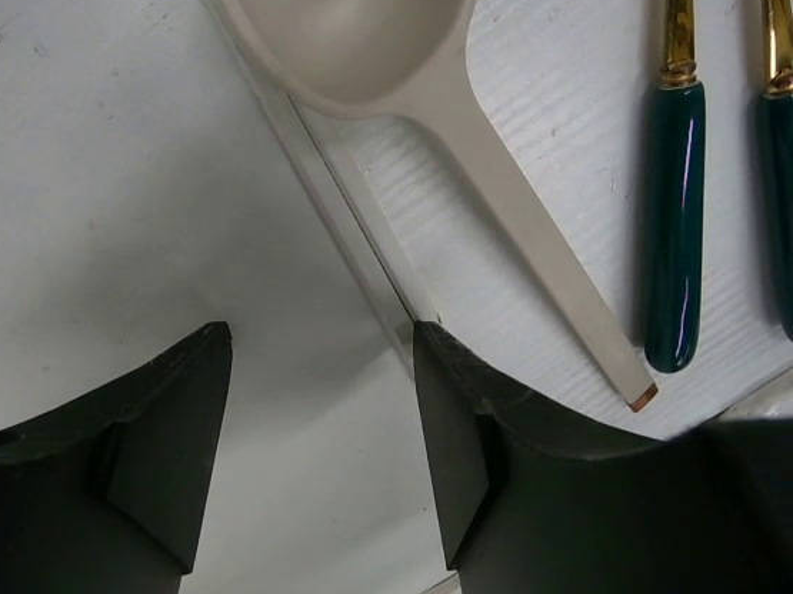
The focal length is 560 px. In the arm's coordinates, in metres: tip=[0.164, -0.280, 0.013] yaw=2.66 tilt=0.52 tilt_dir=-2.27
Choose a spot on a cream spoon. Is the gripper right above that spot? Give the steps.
Cream spoon: pixel (365, 7)
Where the gripper would land: (316, 325)
Gap right in the picture ≈ 0.011 m
Gap up in the picture ≈ 0.078 m
Picture right, in the arm's axes = (cos(yaw), sin(yaw)) = (cos(2.66), sin(2.66)) = (-0.886, 0.463)
Picture up, in the arm's axes = (-sin(yaw), cos(yaw)) = (-0.463, -0.886)
Move = gap right · picture right + gap up · picture up = 0.011 · (-0.886, 0.463) + 0.078 · (-0.463, -0.886) = (-0.046, -0.064) m
New position = tip + move = (0.164, -0.280) + (-0.046, -0.064) = (0.118, -0.344) m
Length of the move = √((-0.046)² + (-0.064)²) = 0.079 m
Lined up (within 0.02 m)? 0.079 ≥ 0.02, so no
